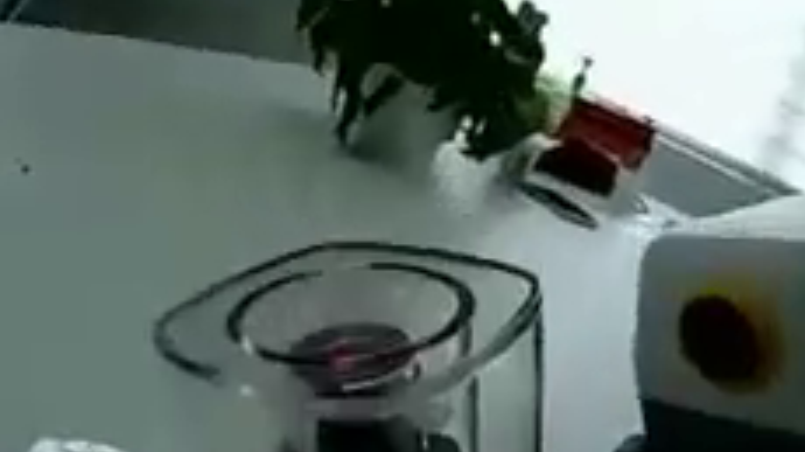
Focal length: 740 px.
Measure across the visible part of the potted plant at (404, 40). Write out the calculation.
Actual size ≈ 33.8 cm
Endpoints: (306, 40), (540, 40)
Size in pixels = 540 - 306 = 234 px
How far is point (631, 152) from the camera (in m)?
1.63
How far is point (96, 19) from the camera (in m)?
3.17
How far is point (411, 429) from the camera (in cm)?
8.0
